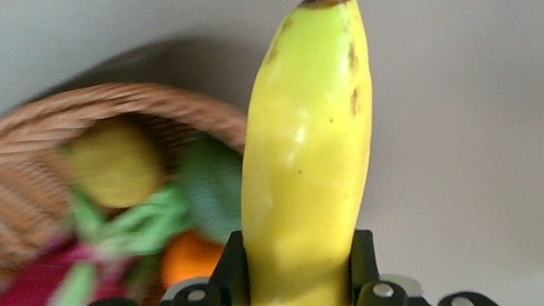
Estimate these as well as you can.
Q1. How wide does the hand have to open to take the yellow-green fruit at (118, 163), in inches? Tell me briefly.
A1. Width-wise, the yellow-green fruit at (118, 163) comes in at 2.2 inches.

Q2. Identify the one closer to the camera: the yellow-green fruit at (118, 163) or the banana at (306, 163). Answer in a sentence.
A2. In the comparison between the yellow-green fruit at (118, 163) and the banana at (306, 163), the closer to the camera is the banana.

